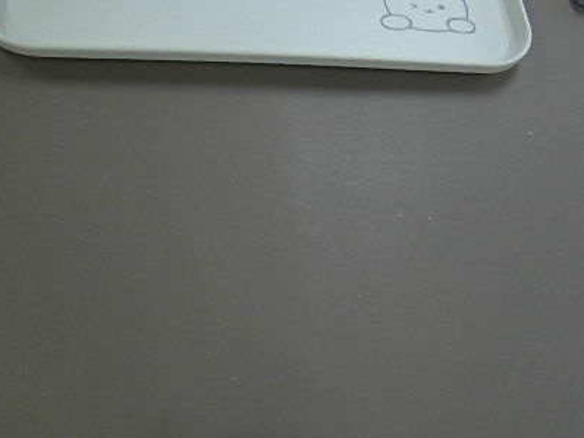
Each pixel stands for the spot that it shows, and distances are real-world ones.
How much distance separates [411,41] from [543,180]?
111 mm

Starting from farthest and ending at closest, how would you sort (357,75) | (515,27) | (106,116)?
(515,27) > (357,75) > (106,116)

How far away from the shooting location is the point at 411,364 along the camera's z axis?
0.304 m

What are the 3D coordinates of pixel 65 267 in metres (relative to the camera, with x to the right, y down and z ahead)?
(-0.098, 0.021, 0.303)

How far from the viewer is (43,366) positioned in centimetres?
28.1

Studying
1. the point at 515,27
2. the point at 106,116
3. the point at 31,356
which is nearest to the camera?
the point at 31,356

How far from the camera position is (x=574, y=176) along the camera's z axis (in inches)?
14.60

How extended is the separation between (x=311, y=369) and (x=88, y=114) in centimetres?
16.6

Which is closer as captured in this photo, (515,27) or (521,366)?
(521,366)

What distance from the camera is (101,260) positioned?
12.11 inches

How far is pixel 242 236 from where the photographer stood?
0.323 meters

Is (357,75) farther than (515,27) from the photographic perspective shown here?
No

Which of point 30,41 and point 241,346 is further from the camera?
point 30,41

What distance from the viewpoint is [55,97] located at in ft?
1.134

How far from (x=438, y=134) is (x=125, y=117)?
6.43 inches

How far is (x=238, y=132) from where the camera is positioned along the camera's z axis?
1.155ft

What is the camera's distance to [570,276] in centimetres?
33.9

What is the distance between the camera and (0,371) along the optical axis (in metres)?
0.278

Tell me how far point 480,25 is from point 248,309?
23.3cm

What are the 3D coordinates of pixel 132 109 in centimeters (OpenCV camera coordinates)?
(-7.9, -5.4, 34.9)

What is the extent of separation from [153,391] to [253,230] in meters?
0.088

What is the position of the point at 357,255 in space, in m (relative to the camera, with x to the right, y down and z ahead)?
(0.031, 0.018, 0.327)

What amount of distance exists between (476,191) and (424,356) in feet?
0.327
